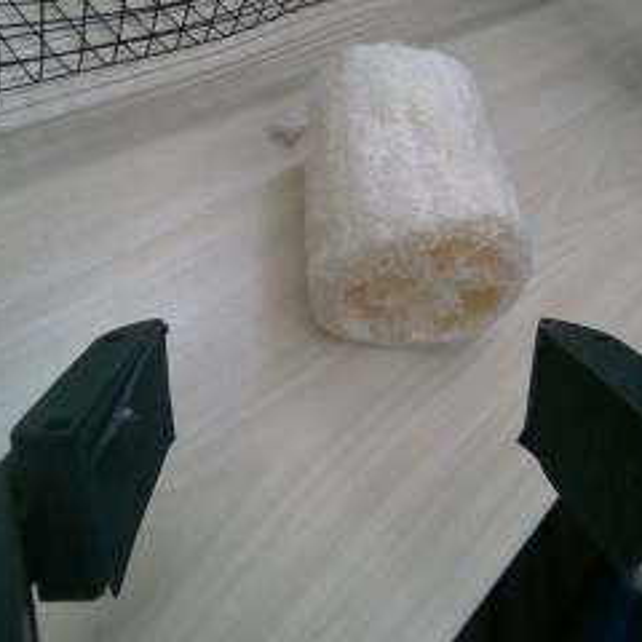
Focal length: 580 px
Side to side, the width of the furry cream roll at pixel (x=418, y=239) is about 6 centimeters.
